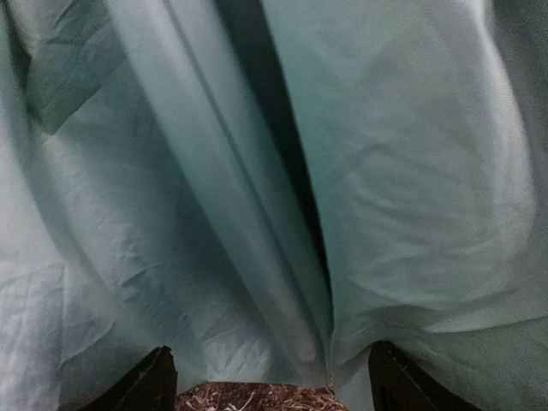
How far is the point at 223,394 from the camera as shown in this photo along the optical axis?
1.354ft

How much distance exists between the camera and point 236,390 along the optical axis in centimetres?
41.5

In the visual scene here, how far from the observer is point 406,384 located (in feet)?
0.213

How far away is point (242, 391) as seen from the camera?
410mm
